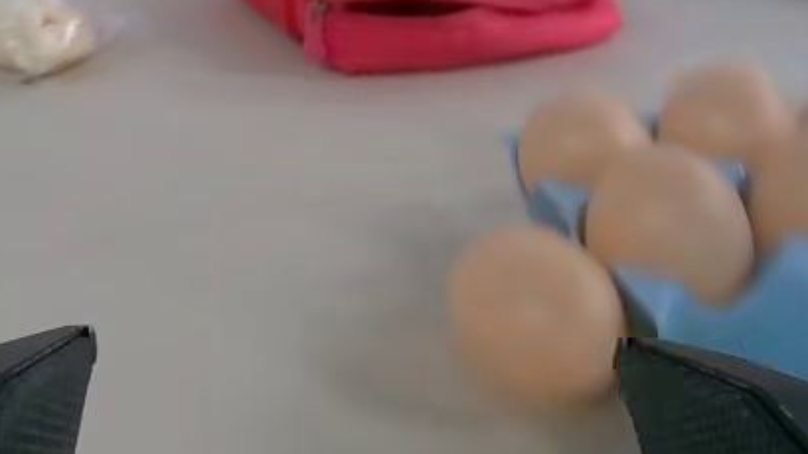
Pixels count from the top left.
- Splitting the image down the middle and listing items per half, on which half's list, left or right, does the eggs located at <536, 312> appear?
= right
- Placing a thin print of this photo face down on a lightbox and looking down through the paper, which side would the eggs located at <536, 312> appear on: right or left?
= left
